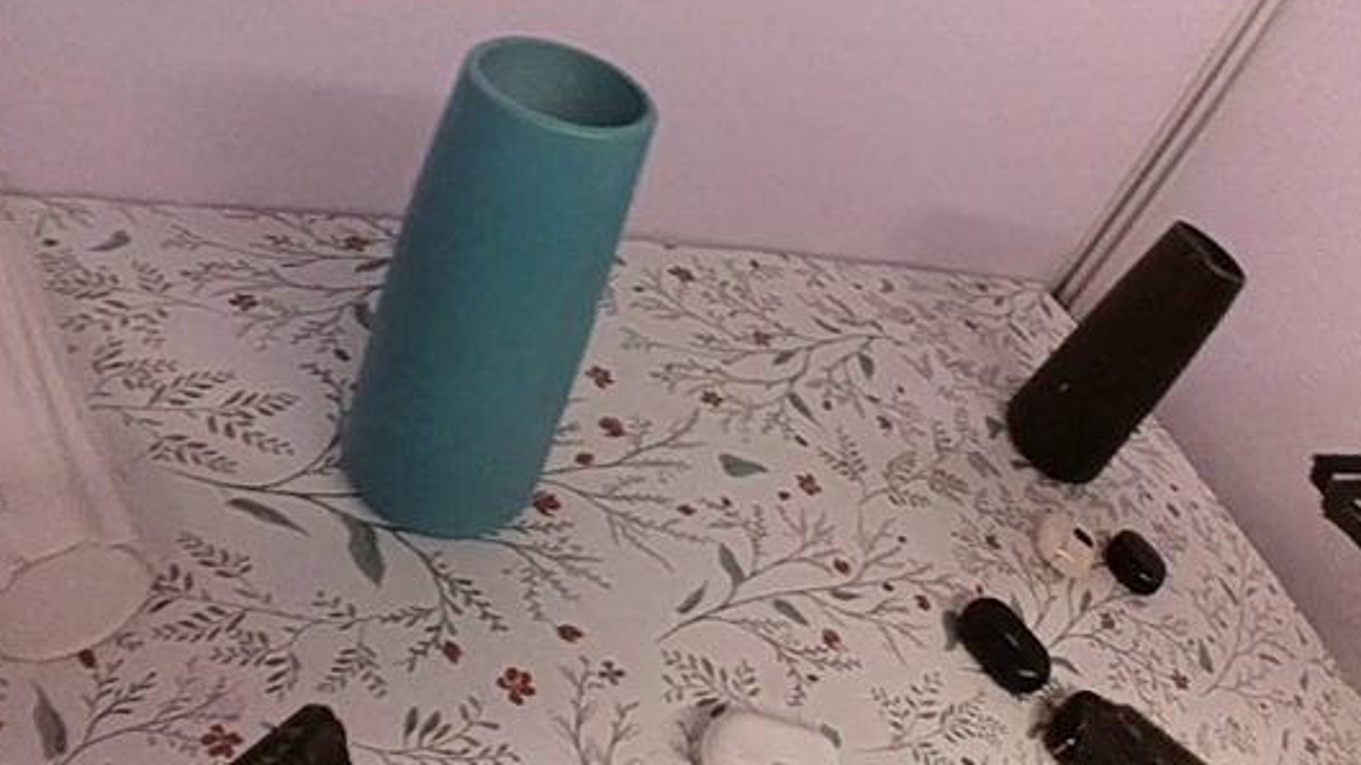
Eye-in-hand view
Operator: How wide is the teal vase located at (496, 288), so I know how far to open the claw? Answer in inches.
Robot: 3.2 inches
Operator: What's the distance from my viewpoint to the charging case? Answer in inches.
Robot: 13.6 inches
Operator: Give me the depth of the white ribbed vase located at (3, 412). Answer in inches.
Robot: 9.4 inches
